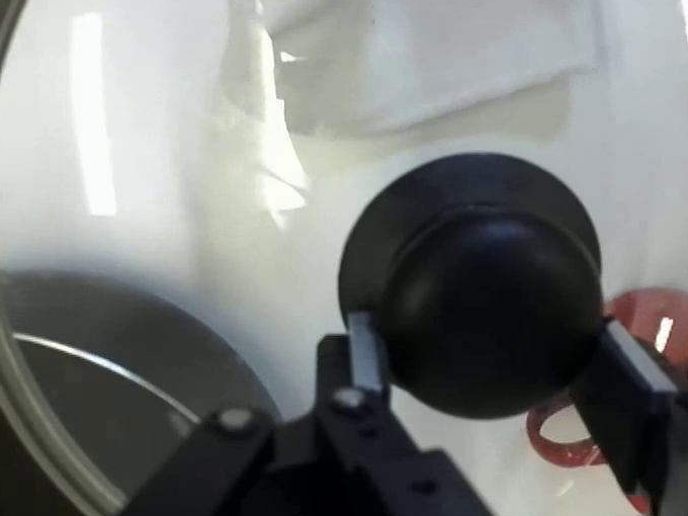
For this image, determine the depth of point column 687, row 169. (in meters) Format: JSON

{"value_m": 0.347}

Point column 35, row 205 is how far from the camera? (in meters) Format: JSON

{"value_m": 0.361}

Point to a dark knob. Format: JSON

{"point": [488, 303]}

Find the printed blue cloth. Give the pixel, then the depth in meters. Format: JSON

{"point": null, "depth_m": null}

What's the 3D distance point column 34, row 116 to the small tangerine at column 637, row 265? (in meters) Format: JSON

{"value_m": null}

